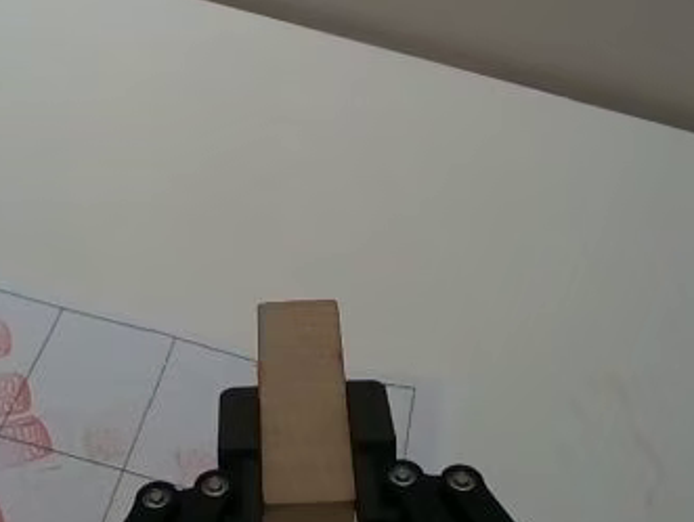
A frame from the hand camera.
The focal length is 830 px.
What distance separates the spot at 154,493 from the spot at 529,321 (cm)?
14.3
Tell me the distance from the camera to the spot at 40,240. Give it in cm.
24.6
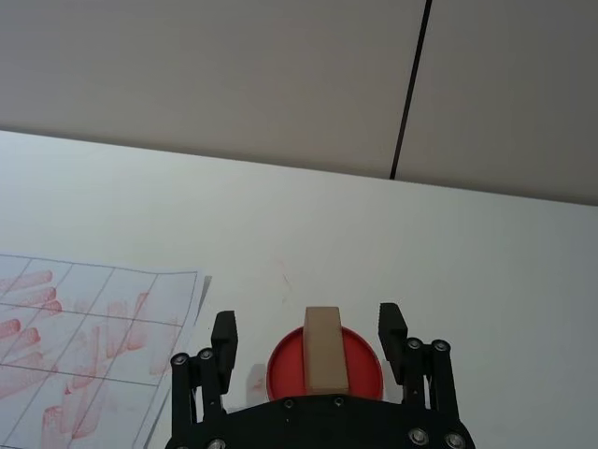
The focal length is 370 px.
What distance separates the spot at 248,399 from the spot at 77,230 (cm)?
20.5
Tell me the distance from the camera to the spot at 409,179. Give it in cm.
36.1
